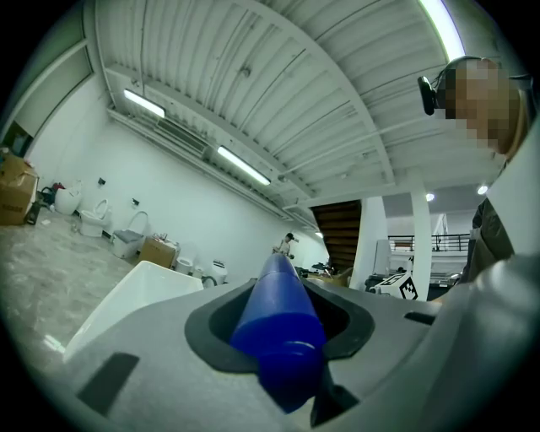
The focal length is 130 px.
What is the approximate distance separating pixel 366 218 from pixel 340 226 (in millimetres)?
1056

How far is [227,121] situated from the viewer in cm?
180.2

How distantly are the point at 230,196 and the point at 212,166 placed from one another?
95.8 cm

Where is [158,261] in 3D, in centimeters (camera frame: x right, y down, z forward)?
(-208.0, 80.5, 176.4)

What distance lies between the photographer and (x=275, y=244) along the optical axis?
4185 millimetres

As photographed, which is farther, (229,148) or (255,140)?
(229,148)

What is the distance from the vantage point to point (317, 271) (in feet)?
9.936

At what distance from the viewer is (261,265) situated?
3810mm

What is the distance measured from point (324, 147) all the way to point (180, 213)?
10.974 ft

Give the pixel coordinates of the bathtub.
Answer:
(136, 295)

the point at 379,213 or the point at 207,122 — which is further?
the point at 379,213

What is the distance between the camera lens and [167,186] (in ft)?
8.326

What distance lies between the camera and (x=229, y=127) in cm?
182.1

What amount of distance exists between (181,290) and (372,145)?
10.195 feet

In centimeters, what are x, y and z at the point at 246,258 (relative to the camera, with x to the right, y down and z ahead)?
(-78.5, 122.9, 357.3)

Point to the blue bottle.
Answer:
(278, 319)

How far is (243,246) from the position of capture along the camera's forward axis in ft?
11.645

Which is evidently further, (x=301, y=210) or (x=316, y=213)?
(x=301, y=210)

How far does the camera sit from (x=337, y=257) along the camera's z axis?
11.615 feet
